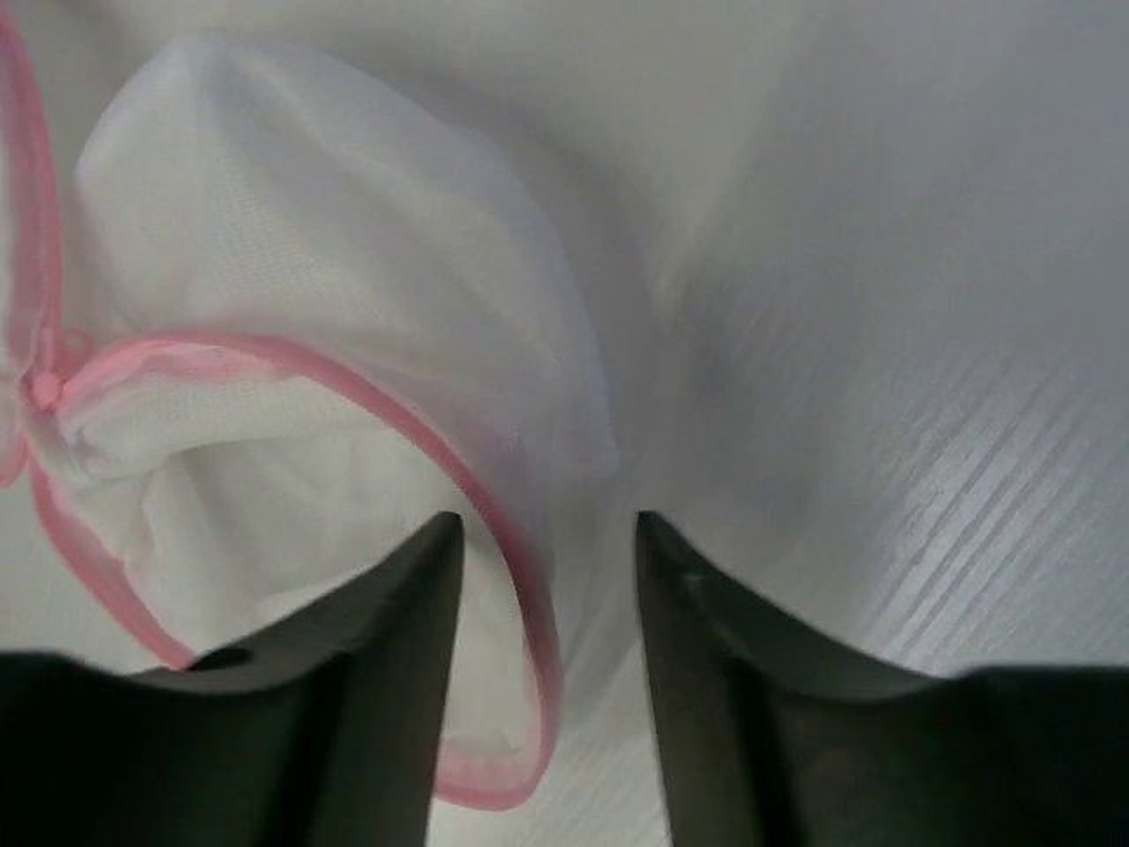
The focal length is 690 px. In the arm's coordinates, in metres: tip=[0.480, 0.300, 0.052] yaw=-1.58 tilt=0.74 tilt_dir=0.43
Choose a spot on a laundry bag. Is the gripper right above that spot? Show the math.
Laundry bag: at (330, 348)
Going straight down, the gripper lands at: (576, 497)
Error right in the image ≈ -0.048 m
Error up in the image ≈ 0.036 m
Image right, in the arm's axes = (cos(yaw), sin(yaw)) = (cos(-1.58), sin(-1.58)) = (-0.009, -1.000)
Image up, in the arm's axes = (-sin(yaw), cos(yaw)) = (1.000, -0.009)
Move = error right * image right + error up * image up = -0.048 * (-0.009, -1.000) + 0.036 * (1.000, -0.009) = (0.036, 0.048) m
Target = tip + move = (0.480, 0.300) + (0.036, 0.048) = (0.516, 0.348) m
Distance to move = sqrt(0.036^2 + 0.048^2) = 0.060 m
Lined up (within 0.02 m)? 0.060 >= 0.02, so no
